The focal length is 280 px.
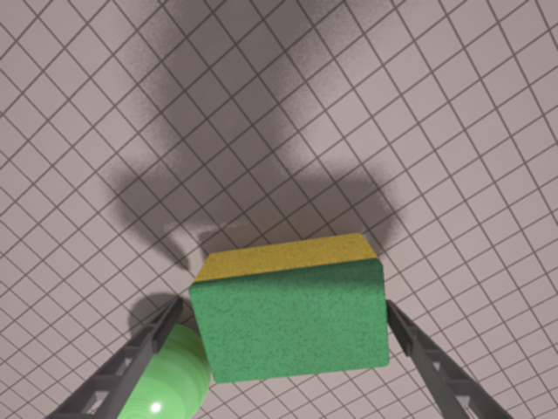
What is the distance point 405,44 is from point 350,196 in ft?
0.262

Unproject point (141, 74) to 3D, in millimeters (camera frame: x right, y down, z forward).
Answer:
(-71, -70, 144)

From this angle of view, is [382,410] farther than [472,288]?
Yes

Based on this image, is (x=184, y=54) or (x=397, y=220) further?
(x=397, y=220)

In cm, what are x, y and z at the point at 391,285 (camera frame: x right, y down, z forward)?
(7.0, 4.8, 17.4)

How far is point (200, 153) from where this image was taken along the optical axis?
154 millimetres

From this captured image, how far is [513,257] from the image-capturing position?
0.544ft

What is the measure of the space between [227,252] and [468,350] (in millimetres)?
174

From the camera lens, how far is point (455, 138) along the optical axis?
0.148 m

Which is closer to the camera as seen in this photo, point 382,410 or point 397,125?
point 397,125

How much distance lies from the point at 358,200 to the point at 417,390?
0.149 metres

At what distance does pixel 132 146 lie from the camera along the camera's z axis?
0.154m

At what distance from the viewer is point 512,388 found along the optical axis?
19.3cm

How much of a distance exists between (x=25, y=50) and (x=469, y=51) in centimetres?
22.4

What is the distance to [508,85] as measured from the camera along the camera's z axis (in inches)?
5.51

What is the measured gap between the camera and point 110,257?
0.174 metres

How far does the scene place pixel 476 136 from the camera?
0.147 metres
